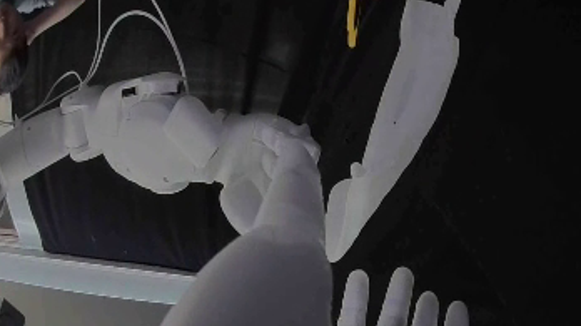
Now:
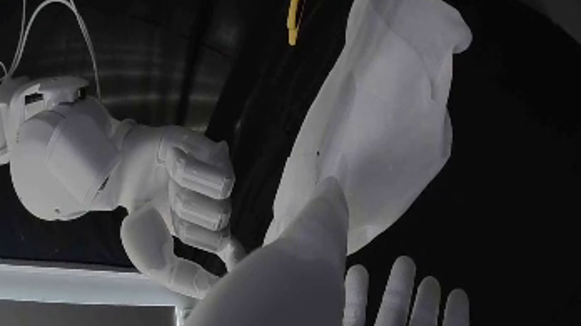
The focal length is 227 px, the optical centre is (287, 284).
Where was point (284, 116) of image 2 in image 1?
[343, 123]
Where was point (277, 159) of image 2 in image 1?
[339, 166]
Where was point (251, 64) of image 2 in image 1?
[308, 76]
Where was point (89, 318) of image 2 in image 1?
[152, 314]
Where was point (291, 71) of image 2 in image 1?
[347, 79]
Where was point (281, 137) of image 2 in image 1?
[341, 145]
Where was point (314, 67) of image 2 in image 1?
[370, 74]
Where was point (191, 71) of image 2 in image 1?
[251, 85]
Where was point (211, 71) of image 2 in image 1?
[270, 84]
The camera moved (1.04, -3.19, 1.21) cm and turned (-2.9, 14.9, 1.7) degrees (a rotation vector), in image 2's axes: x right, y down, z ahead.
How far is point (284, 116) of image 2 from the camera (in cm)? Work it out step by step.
Match in image 1: (343, 123)
Lens distortion: too large to triangulate
Estimated depth ≈ 82.8 cm
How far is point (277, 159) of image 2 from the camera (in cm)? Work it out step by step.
Match in image 1: (339, 166)
Lens distortion: too large to triangulate
Estimated depth ≈ 87.0 cm
